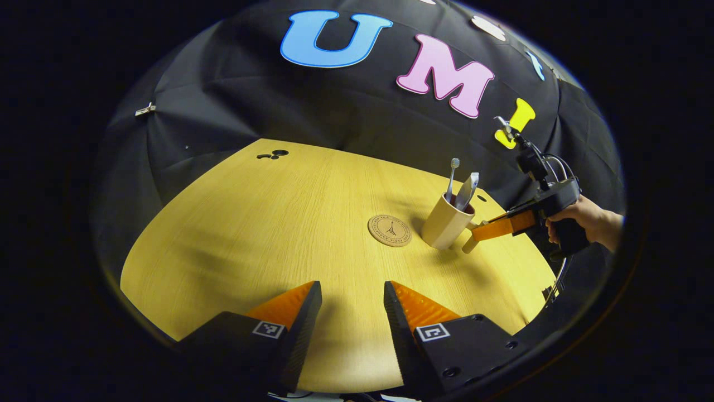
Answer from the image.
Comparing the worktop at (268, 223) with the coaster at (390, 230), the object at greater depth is the coaster.
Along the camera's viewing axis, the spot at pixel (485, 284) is 255 mm out.
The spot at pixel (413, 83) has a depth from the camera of 427 mm.
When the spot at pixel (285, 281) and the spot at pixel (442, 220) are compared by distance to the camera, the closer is the spot at pixel (285, 281).
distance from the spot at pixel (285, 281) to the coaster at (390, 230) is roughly 215 mm
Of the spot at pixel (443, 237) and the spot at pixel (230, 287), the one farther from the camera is the spot at pixel (443, 237).
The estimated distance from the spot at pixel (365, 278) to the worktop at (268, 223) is 183 mm.
